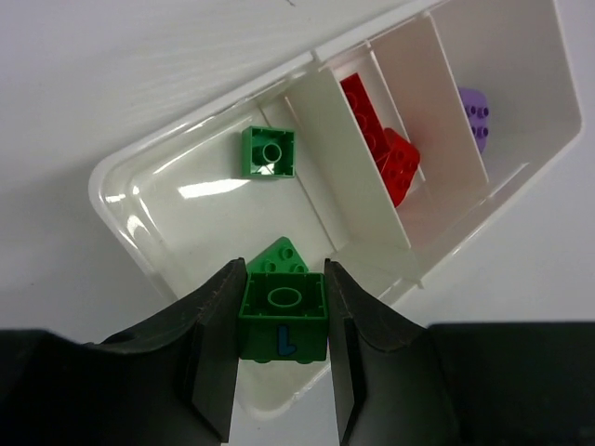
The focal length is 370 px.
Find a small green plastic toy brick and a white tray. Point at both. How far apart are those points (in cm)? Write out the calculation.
Small green plastic toy brick: at (267, 146), depth ≈ 24.1 cm
White tray: at (170, 194), depth ≈ 23.2 cm
Difference in the image plane ≈ 6.9 cm
Depth difference = 24.1 − 23.2 = 0.9 cm
Distance = √(difference in the image plane² + depth difference²) = √(6.9² + 0.9²) = 7.0 cm
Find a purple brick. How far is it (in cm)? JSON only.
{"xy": [474, 99], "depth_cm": 29.2}
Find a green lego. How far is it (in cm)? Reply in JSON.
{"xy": [280, 257], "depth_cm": 26.0}
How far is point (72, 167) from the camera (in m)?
0.209
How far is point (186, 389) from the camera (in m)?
0.069
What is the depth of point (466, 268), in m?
0.366
